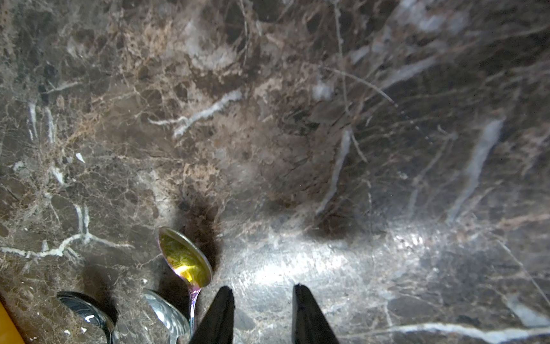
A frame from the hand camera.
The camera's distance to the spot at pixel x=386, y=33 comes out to 9.1 centimetres.
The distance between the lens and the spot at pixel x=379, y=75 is 9.5 centimetres.
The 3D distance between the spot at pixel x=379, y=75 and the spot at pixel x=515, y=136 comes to 5.5 centimetres.
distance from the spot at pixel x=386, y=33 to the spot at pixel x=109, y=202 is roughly 19.0 centimetres
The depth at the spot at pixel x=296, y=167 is 11.2 centimetres.
